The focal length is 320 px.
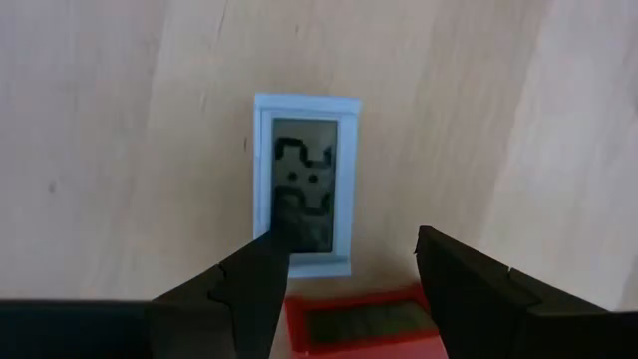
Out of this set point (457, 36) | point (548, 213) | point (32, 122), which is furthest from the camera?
point (548, 213)

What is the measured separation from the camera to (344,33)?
0.117 meters

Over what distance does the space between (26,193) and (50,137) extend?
0.020 m

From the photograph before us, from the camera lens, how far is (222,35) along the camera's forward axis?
109 millimetres

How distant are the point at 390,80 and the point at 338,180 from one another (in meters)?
0.045

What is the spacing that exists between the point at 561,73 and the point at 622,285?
114mm

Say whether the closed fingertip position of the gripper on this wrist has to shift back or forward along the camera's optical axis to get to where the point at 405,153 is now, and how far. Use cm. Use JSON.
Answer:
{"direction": "forward", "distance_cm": 1.9}

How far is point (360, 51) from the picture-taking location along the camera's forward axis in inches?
4.68

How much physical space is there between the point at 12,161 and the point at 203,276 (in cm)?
8.6

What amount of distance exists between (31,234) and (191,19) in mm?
90

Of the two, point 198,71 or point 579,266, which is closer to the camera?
point 198,71

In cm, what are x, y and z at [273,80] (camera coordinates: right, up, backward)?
(-1.7, 3.6, -11.4)

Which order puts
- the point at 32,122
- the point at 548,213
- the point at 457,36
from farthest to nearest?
1. the point at 548,213
2. the point at 457,36
3. the point at 32,122

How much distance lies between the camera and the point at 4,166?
102 mm

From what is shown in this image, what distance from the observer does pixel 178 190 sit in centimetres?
11.3

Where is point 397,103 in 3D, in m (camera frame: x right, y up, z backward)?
(0.029, 0.031, -0.125)

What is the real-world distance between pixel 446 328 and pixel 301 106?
76mm

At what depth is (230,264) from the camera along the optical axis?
0.074m

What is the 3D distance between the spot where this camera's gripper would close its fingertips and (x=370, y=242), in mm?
24

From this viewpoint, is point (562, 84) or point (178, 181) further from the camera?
point (562, 84)

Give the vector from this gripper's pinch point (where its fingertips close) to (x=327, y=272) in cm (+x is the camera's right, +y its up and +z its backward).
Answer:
(-0.8, -1.2, -0.3)

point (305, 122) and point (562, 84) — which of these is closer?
point (305, 122)

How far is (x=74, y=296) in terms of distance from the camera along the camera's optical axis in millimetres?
112

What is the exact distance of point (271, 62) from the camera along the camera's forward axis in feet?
0.371

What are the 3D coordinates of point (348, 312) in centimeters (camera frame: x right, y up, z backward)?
(1.0, -5.1, -12.7)

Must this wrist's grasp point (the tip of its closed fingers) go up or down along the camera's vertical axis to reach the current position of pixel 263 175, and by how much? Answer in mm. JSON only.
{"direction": "up", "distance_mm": 22}

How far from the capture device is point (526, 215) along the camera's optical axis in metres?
0.145
